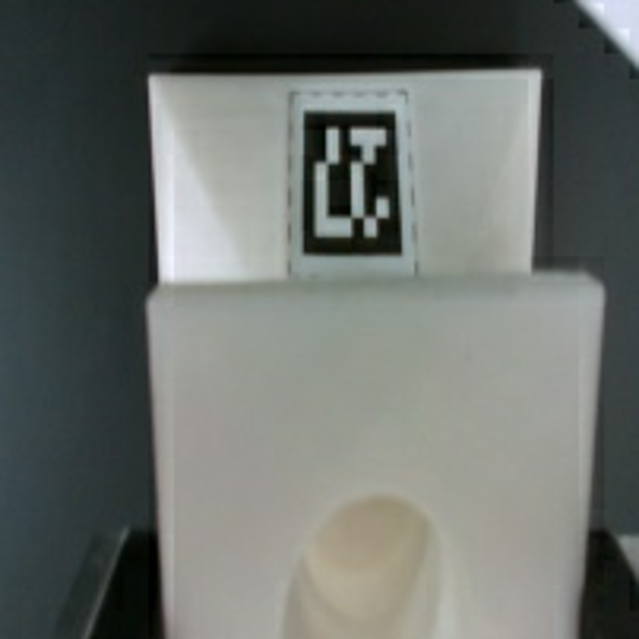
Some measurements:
What's the depth to the spot at 109,352?
12.8 cm
please estimate depth for the spot at 14,330
12.7 cm
How far is it from the spot at 618,33 over to the spot at 80,552?
15.5 cm
